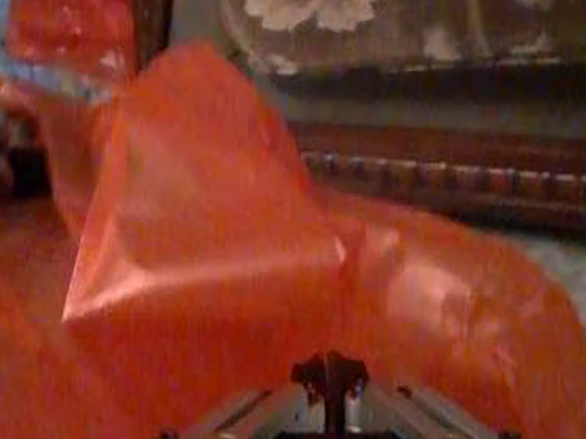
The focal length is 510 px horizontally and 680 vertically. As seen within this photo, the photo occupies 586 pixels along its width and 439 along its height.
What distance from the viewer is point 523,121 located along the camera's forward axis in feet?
1.94

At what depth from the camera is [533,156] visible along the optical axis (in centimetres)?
60.0

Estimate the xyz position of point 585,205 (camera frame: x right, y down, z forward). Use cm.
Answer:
(33.8, -1.2, 58.8)

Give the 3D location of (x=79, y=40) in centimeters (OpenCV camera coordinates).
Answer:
(-38.8, -24.5, 92.3)

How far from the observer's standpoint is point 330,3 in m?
0.54

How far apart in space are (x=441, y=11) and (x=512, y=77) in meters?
0.13

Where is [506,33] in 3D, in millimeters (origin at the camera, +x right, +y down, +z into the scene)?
(198, -129, 469)

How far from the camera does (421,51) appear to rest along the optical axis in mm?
515

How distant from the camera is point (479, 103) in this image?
1.973 feet

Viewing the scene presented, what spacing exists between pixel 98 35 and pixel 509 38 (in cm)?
72.5

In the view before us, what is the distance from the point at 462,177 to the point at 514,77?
0.391 feet

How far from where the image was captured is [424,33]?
50.4 centimetres

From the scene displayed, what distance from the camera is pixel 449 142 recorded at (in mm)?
644

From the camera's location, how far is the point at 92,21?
92.3 cm

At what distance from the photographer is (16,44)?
3.223 ft

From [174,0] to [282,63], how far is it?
0.723 ft
